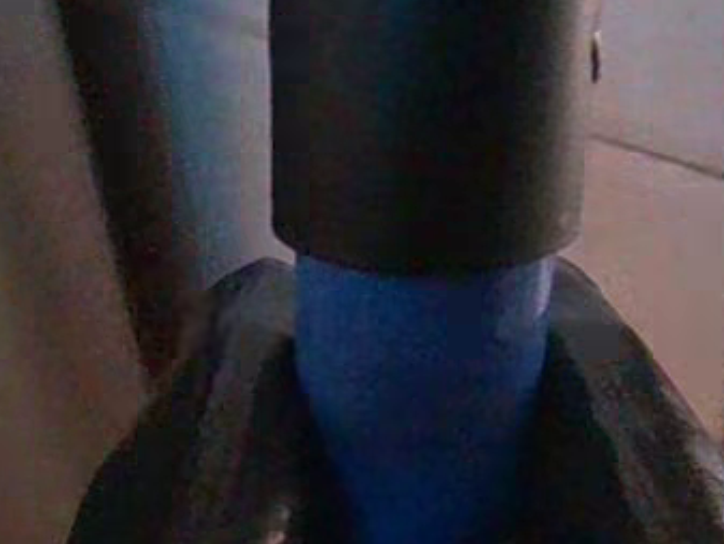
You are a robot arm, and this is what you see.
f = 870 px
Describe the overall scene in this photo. A blue, rounded object with a wide black cylindrical part above it stands between two dark gripper fingers. Behind it are pale, tile-like surfaces with a thin dark line on the right, and blurry brown, dark and bluish vertical shapes on the left. The image is dim and grainy.
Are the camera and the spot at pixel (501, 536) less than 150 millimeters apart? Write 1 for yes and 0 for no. 1
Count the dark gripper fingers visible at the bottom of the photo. There are two dark gripper fingers.
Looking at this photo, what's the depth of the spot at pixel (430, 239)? around 60 millimeters
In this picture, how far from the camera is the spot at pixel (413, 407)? around 65 millimeters
